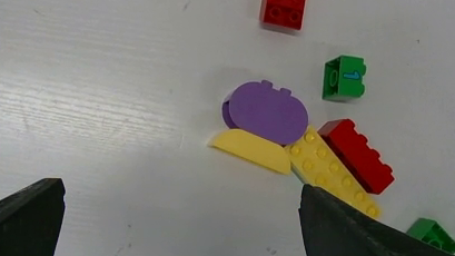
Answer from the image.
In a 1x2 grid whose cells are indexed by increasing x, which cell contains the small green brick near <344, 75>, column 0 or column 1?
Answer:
column 1
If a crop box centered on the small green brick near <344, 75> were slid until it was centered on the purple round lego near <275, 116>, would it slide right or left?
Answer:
left
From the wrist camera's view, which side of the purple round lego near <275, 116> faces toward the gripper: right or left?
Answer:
left
